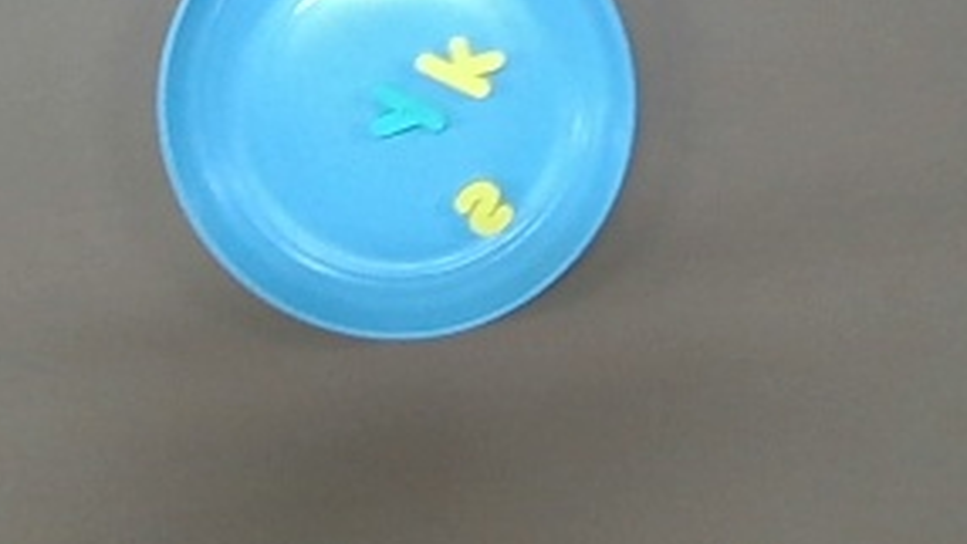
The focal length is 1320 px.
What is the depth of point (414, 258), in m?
0.56
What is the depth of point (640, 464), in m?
0.58
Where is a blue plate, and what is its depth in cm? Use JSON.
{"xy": [309, 187], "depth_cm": 56.3}
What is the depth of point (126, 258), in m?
0.58
